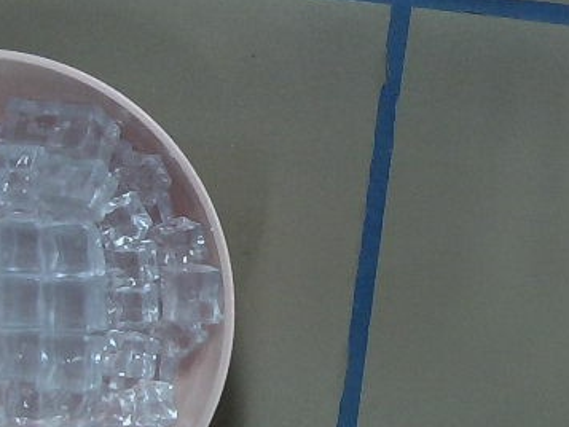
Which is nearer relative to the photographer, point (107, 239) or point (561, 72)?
point (107, 239)

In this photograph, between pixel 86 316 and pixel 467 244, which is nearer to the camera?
pixel 86 316

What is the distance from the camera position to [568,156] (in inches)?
14.37

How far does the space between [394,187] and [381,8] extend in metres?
0.090

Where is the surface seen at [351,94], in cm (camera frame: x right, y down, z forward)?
(3.4, -6.0, 37.3)

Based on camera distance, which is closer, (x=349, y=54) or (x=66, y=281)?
(x=66, y=281)

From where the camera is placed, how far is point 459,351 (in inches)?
14.59

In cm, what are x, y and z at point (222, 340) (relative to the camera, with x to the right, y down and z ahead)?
(-2.4, 5.0, 29.3)

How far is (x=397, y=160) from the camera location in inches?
14.65

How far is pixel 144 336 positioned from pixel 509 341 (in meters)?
0.181

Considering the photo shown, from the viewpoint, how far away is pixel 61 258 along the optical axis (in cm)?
32.4

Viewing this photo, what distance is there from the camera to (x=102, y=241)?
0.329 meters

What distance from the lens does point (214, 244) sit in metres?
0.291

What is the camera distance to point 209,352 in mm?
322

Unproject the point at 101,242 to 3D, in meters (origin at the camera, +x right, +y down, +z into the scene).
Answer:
(-0.080, 0.013, 0.328)

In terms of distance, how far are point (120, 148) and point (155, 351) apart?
0.301 ft

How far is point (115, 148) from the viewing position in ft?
1.079

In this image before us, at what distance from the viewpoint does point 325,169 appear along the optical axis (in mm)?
375

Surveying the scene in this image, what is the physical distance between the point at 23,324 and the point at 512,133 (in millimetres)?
249

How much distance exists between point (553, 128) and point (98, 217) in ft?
0.738

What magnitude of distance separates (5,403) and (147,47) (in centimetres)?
18.4
